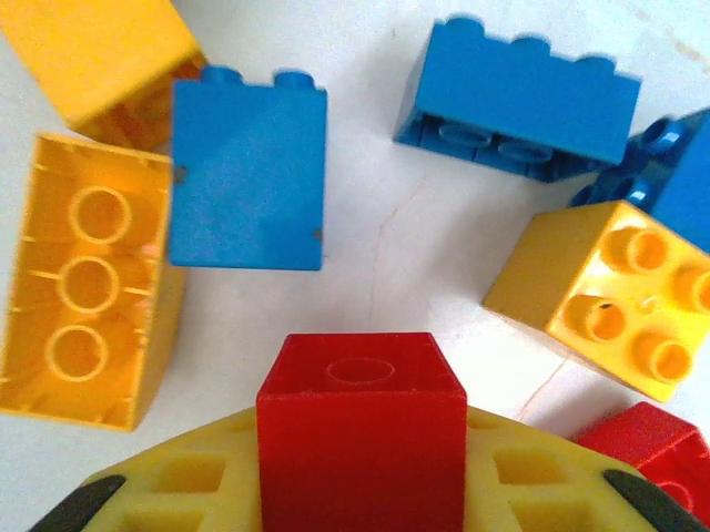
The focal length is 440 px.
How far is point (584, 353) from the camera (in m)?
0.09
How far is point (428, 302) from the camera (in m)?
0.12
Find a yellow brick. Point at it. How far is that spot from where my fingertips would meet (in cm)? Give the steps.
Where the fingertips would meet: at (362, 427), depth ≈ 9.4 cm
Yellow brick: at (595, 276), depth ≈ 8.9 cm
Ahead = object depth - fingertip depth = 8.9 - 9.4 = -0.5 cm
Right of the fingertips ≈ 4.7 cm
Down from the fingertips ≈ -3.3 cm
Straight-line distance = √(ahead² + right² + down²) = √((-0.5)² + 4.7² + (-3.3)²) = 5.8 cm
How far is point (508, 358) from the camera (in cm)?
12.8
